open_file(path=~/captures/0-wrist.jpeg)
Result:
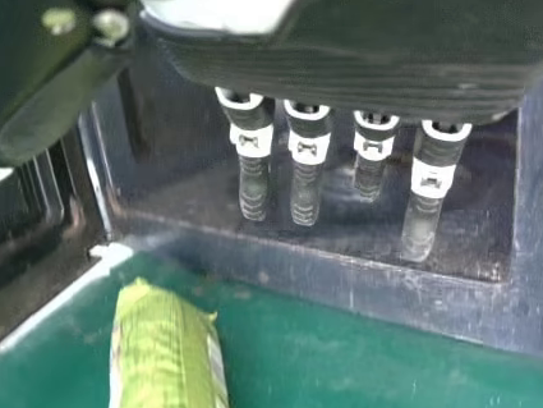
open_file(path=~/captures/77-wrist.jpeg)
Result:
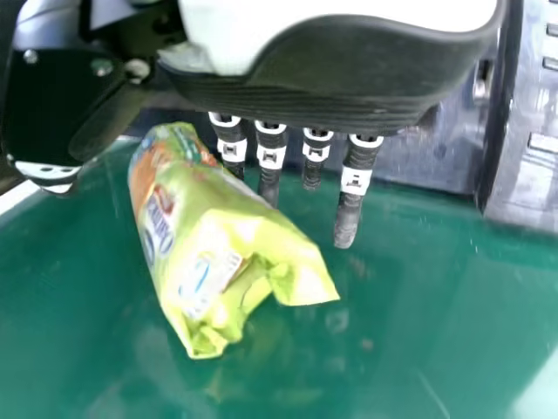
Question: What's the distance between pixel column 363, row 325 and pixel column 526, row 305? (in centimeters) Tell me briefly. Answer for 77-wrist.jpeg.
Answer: Approximately 8.6 cm.

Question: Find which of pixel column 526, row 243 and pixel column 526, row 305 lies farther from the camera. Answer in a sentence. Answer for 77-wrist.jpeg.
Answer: Pixel column 526, row 243 is more distant.

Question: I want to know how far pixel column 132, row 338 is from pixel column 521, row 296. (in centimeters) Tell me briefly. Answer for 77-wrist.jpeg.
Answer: Roughly 17.8 cm.

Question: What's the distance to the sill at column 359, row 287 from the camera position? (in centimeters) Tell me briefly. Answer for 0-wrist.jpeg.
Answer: About 25.2 cm from the camera.

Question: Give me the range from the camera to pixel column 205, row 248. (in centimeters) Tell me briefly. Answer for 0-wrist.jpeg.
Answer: 32.4 cm.

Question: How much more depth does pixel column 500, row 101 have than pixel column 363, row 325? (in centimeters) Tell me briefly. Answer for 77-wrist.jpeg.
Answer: Approximately 3.8 cm.

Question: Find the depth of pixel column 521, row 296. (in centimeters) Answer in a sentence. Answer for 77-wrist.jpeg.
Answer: I'd say 12.7 cm.

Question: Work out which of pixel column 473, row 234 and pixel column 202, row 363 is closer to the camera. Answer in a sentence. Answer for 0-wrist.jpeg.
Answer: That would be pixel column 202, row 363.

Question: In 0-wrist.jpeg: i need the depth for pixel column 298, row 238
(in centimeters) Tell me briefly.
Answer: About 28.0 cm from the camera.

